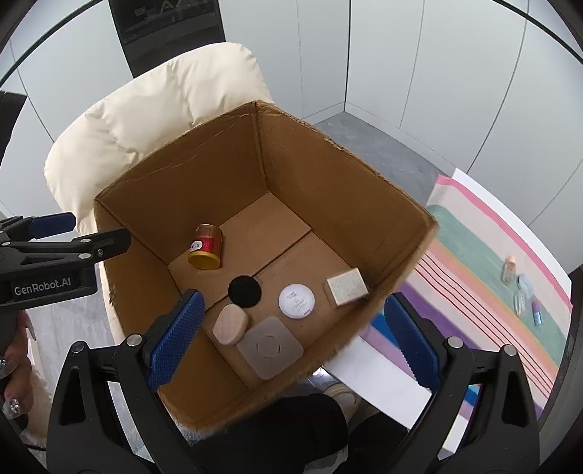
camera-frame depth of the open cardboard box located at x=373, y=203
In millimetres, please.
245 mm.

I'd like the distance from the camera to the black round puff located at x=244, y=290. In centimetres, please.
36.5 cm.

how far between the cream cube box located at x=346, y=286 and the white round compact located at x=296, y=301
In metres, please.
0.083 m.

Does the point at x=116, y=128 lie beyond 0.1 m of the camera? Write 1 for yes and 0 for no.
1

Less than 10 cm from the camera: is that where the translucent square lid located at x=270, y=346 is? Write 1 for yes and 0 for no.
0

